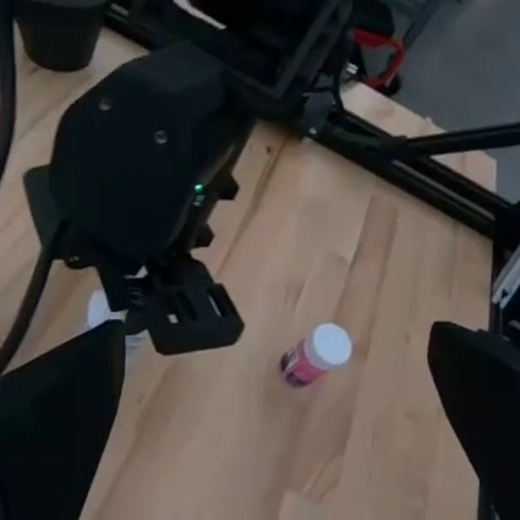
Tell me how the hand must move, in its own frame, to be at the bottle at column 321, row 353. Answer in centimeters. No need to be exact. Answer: It's 6 cm right, 15 cm down and 25 cm forward in the gripper's frame.
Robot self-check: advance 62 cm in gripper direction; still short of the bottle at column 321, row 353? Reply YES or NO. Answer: NO
